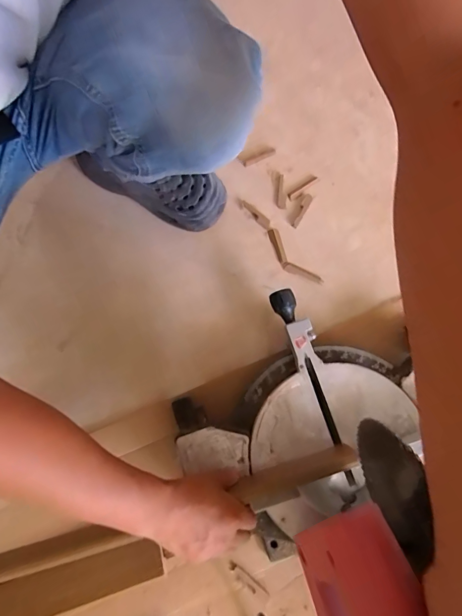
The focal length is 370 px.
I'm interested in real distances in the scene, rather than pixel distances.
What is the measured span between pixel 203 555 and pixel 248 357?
31.1cm

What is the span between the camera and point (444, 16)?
159mm

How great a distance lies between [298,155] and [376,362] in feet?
1.334

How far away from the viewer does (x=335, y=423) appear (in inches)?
20.92

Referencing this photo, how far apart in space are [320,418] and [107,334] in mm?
408

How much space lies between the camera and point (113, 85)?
26.7 centimetres

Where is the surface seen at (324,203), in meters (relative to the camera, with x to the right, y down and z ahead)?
(0.172, -0.193, 0.680)

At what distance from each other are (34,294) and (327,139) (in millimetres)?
645

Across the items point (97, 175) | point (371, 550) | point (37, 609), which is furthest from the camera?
point (97, 175)

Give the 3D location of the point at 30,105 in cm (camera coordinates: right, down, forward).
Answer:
(-20.6, -20.8, 37.9)

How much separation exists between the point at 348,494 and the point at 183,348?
1.175ft

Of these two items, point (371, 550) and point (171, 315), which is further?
point (171, 315)

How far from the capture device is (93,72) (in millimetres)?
277

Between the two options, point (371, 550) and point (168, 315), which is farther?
point (168, 315)

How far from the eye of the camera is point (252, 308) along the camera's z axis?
66.7 centimetres

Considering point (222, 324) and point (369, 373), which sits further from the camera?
point (222, 324)

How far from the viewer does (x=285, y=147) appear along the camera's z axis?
0.706 metres

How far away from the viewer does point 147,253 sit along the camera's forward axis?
0.733 m

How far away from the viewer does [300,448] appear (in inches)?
20.81

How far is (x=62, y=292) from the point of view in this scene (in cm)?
69.9

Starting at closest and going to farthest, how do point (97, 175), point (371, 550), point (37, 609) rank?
point (371, 550) < point (37, 609) < point (97, 175)

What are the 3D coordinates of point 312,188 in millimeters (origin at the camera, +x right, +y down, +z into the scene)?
(152, -224, 690)

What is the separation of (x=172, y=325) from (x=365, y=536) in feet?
1.826
